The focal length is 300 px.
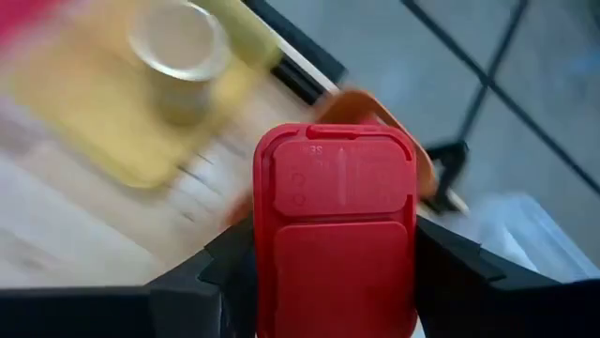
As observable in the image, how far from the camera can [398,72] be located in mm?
1467

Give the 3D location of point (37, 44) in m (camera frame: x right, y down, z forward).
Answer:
(-0.247, -0.117, 0.279)

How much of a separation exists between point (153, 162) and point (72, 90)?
98mm

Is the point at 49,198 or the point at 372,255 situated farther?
the point at 49,198

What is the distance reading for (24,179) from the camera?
0.857 ft

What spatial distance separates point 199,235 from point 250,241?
0.799ft

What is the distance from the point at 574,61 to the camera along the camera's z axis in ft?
6.569

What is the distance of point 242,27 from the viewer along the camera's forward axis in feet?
1.068

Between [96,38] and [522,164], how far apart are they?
198.1 centimetres

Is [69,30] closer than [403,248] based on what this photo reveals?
No

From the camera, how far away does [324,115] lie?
28.2cm

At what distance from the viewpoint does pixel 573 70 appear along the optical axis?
1981 mm

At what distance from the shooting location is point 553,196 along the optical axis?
1.723 m

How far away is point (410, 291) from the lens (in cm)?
8.3

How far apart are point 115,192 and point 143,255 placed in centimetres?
6.5

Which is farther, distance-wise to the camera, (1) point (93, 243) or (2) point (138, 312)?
(1) point (93, 243)

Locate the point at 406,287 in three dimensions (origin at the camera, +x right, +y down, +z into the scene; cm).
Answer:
(2.8, 3.2, 8.3)

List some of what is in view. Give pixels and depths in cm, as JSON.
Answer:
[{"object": "red tin", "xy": [335, 221], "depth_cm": 8.0}]
